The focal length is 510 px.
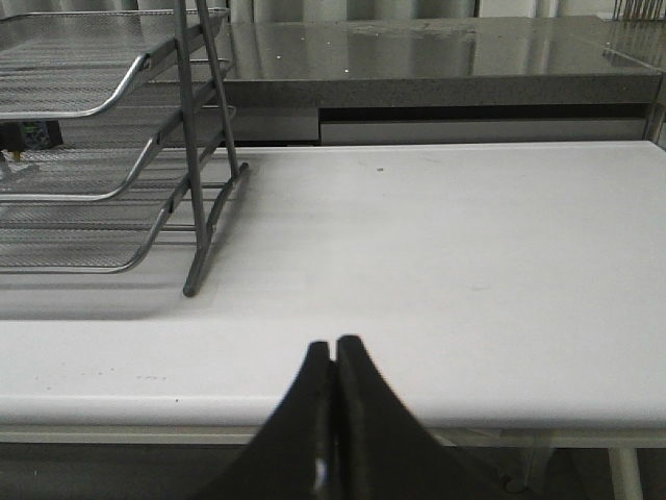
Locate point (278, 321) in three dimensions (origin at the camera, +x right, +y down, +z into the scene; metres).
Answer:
(-0.041, 0.066, 0.404)

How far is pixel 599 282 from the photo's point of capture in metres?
0.440

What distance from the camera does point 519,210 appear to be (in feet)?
1.827

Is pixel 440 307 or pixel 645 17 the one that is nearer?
pixel 440 307

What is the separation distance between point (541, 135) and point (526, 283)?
364mm

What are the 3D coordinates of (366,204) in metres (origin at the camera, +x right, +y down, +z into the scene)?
(0.042, -0.038, 0.580)

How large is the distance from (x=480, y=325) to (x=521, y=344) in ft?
0.106

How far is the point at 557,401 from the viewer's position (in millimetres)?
331

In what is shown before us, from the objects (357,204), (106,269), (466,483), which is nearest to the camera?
(466,483)

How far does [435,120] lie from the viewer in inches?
29.15

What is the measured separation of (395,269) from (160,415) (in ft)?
0.754

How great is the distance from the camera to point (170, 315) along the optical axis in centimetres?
41.4

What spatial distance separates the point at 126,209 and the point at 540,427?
0.445m

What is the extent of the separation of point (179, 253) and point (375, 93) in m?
0.362

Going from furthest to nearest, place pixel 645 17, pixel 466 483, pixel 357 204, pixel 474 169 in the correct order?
pixel 645 17 > pixel 474 169 > pixel 357 204 > pixel 466 483

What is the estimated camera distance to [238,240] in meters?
0.516

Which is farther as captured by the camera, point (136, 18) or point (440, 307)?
point (136, 18)

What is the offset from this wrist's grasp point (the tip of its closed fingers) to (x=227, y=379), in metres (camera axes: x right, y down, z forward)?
(-0.073, 0.065, 0.236)

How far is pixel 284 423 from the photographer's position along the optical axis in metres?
0.079

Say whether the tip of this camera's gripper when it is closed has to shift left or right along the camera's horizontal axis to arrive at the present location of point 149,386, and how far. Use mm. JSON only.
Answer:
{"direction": "left", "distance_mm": 125}

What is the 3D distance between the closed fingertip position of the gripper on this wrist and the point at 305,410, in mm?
35

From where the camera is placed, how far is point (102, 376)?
358 mm

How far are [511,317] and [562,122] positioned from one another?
0.425 metres

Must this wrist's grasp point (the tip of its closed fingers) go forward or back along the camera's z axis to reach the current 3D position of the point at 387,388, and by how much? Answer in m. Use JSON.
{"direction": "back", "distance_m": 0.029}

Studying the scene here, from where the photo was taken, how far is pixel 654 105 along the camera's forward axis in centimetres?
69.6

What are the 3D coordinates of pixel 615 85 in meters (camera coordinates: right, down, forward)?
(0.377, -0.200, 0.682)

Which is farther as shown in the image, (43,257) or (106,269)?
(43,257)
